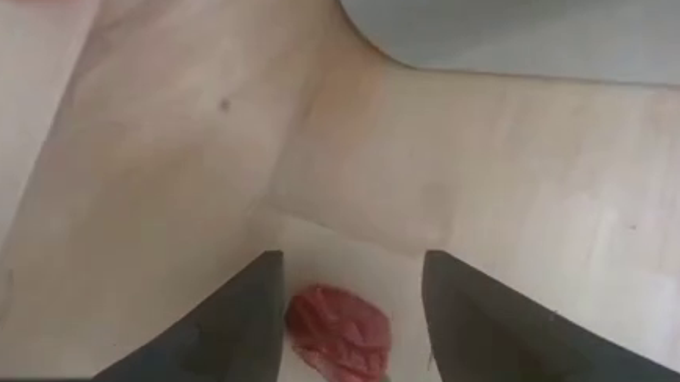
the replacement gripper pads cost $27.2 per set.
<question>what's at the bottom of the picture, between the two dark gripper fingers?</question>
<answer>a crumpled red thing</answer>
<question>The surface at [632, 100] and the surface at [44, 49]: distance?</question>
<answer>Approx. 149 mm</answer>
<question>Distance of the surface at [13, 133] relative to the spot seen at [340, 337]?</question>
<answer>Approx. 81 mm</answer>
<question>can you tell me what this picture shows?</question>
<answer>a blurry close-up of a pale wood-like surface with a crumpled red object between two dark gripper fingers and a smooth grey object at the top right.</answer>
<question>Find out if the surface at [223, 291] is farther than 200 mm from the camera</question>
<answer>No</answer>
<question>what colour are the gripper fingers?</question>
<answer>dark grey or black</answer>
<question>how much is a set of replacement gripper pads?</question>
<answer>$27.2</answer>
